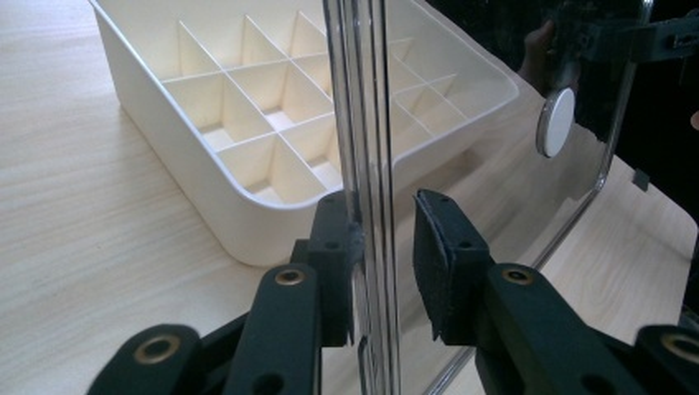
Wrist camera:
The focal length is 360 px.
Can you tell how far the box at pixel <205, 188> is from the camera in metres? 0.191 m.
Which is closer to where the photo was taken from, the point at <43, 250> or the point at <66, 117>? The point at <43, 250>.
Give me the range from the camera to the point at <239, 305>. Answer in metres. 0.205 m.
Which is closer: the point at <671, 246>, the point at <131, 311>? The point at <131, 311>.
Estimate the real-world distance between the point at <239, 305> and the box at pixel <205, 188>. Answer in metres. 0.070 m.
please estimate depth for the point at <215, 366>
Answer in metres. 0.063 m.
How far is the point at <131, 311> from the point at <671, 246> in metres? 0.543 m.
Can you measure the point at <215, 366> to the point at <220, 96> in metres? 0.228 m.
